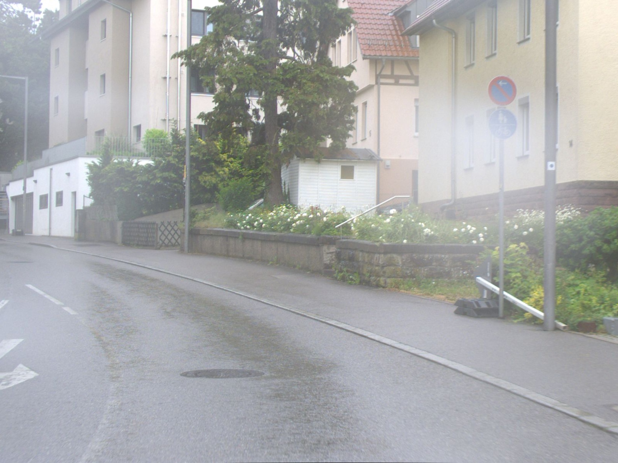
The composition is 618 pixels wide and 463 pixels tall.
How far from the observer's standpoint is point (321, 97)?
38.9 m

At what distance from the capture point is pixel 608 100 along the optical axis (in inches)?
1164

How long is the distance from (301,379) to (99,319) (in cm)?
742

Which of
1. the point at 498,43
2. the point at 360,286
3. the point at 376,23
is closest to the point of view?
the point at 360,286

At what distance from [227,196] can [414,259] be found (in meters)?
27.9

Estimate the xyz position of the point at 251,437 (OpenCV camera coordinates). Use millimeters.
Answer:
(-394, 1405, 9075)

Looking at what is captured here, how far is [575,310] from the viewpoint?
1613cm

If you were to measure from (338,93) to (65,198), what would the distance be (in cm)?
2892

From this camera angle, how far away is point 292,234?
3346 cm

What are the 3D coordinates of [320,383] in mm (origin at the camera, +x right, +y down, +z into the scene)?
(110, 1391, 12183)

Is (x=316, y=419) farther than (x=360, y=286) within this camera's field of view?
No

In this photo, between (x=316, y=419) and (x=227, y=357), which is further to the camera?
(x=227, y=357)

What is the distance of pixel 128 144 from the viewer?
210ft

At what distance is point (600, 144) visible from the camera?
2951 centimetres

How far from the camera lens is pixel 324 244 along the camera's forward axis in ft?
95.5

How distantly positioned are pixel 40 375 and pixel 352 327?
578 centimetres

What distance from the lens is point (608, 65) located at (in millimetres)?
29591

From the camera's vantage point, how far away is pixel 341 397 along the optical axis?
1103 centimetres

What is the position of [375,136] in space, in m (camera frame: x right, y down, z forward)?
(2.54, -3.62, 50.54)

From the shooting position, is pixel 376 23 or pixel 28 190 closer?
pixel 376 23

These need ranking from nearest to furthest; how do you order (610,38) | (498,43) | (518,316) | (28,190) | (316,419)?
(316,419), (518,316), (610,38), (498,43), (28,190)

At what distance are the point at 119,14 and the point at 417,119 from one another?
24.1m

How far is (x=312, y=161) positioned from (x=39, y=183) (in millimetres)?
39039
